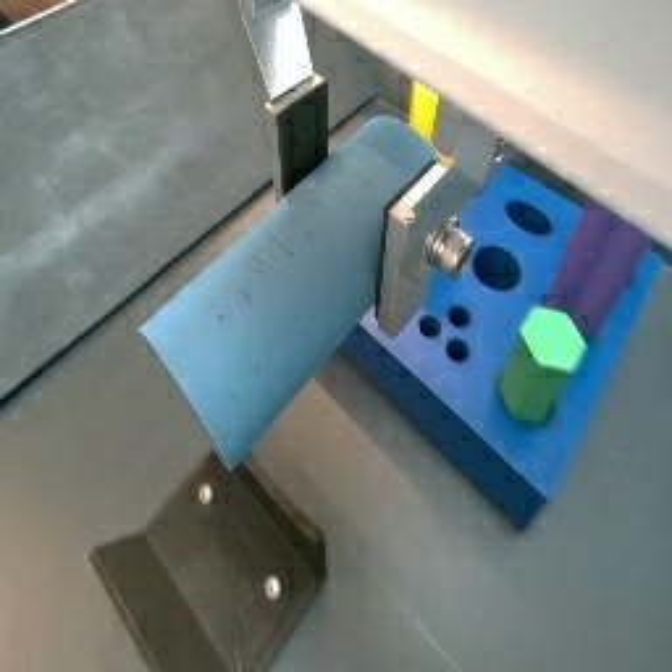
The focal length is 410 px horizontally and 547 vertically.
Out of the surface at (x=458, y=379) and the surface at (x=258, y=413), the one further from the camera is the surface at (x=458, y=379).
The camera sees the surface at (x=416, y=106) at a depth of 33 cm.
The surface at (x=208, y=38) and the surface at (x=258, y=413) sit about 47 cm from each other.
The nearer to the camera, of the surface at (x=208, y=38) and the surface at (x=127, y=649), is the surface at (x=127, y=649).
